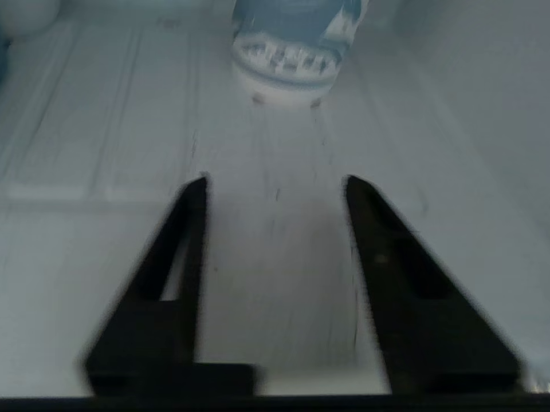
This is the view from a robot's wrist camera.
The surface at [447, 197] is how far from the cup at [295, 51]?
Approximately 8.8 cm
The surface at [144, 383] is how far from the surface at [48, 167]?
Approximately 10.1 cm
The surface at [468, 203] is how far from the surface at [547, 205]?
Approximately 2.9 cm
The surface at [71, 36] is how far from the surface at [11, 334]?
Approximately 15.2 cm
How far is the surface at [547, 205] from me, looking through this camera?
Approximately 15.6 cm
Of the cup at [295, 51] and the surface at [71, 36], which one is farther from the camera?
The surface at [71, 36]
